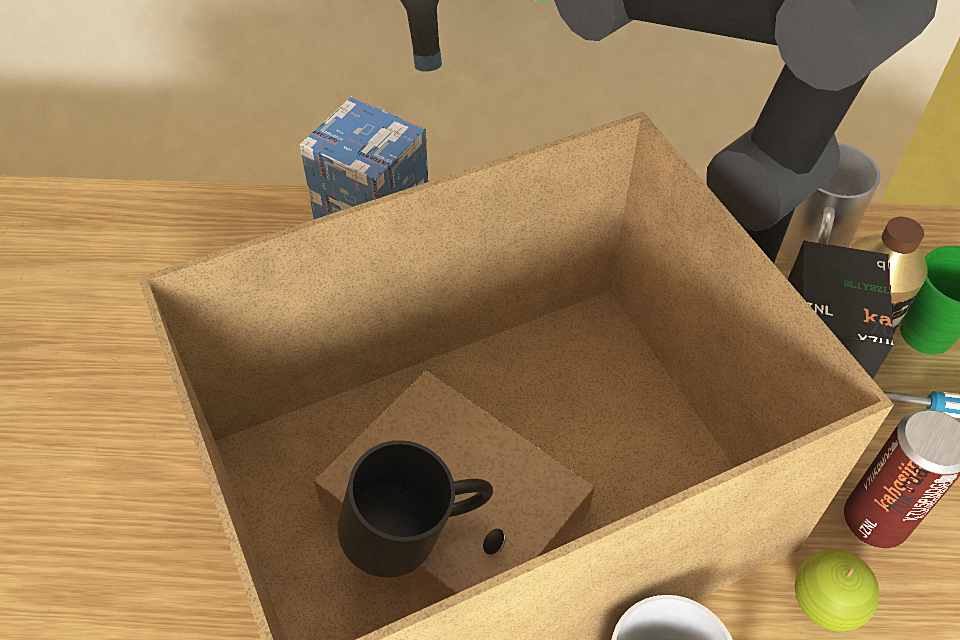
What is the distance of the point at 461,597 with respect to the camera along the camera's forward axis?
1.735ft

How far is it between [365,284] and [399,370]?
135mm

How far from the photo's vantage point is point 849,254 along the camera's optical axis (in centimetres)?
74.3

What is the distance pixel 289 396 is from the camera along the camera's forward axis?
2.734 ft

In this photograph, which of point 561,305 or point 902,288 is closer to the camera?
point 902,288

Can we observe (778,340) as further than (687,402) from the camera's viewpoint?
No

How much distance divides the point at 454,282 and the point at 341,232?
0.137m

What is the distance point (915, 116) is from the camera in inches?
51.56

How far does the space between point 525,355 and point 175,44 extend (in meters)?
0.691

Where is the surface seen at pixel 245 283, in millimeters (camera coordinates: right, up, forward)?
(-170, 26, 705)

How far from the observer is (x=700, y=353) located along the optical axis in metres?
0.808

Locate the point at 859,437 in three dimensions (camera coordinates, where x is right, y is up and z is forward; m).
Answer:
(0.243, -0.075, 0.624)

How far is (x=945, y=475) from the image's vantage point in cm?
67.9

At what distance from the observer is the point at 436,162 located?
55.51 inches

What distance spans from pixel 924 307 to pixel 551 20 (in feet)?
1.931

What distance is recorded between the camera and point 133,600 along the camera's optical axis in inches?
29.61

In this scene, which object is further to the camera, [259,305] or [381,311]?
[381,311]
